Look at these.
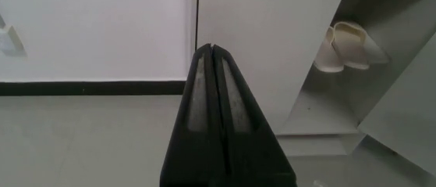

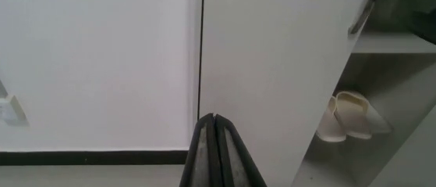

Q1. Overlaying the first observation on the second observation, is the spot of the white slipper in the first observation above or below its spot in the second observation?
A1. above

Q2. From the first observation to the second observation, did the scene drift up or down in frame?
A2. down

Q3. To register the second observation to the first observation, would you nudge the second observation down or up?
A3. up

